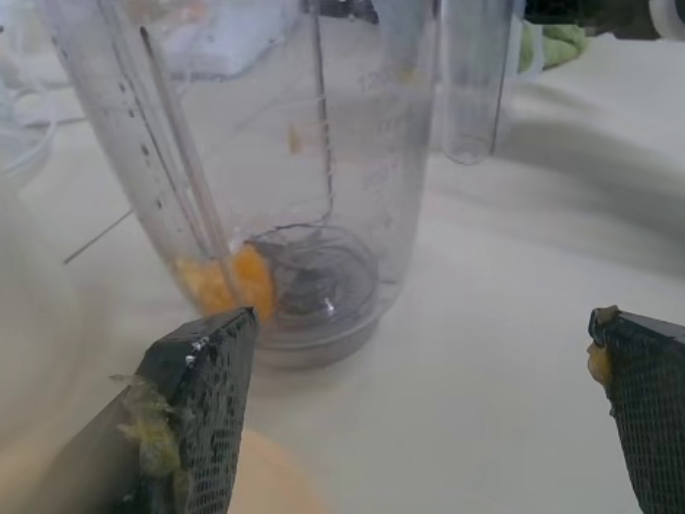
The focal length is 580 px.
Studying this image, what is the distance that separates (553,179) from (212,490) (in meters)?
0.327

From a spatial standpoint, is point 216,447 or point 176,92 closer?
point 216,447

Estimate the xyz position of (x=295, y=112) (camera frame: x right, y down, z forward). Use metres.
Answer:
(-0.013, -0.039, 0.156)

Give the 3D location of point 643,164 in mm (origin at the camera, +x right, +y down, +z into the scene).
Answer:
(195, -60, 363)

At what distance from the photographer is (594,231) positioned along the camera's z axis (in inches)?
12.23

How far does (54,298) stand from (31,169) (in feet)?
0.667

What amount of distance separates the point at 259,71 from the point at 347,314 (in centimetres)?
10.9

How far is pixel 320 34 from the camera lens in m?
0.143

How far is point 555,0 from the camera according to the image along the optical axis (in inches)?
14.28

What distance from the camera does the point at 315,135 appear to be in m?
0.164

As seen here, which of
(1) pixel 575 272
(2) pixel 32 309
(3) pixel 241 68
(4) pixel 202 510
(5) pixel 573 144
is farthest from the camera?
(5) pixel 573 144

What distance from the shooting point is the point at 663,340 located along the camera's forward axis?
7.7cm

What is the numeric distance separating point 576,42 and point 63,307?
0.449 m

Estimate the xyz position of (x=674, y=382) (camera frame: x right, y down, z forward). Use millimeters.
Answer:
(44, 17, 72)

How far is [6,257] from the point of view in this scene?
213mm

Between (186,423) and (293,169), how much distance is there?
11.3 centimetres

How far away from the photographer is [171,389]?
0.066 m

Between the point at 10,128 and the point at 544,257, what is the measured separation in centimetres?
39.5

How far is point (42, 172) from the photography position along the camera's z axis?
1.310 ft

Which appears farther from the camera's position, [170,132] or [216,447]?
[170,132]

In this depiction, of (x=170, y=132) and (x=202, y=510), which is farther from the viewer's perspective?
(x=170, y=132)

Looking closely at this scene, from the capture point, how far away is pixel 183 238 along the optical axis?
189 mm

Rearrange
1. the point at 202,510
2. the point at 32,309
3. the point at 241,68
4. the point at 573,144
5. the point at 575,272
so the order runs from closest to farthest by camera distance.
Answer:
the point at 202,510, the point at 241,68, the point at 32,309, the point at 575,272, the point at 573,144
